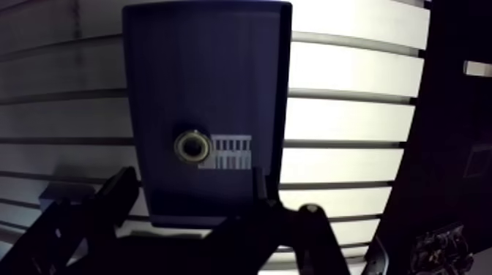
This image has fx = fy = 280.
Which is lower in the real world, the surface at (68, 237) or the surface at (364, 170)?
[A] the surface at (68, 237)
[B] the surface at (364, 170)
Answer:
B
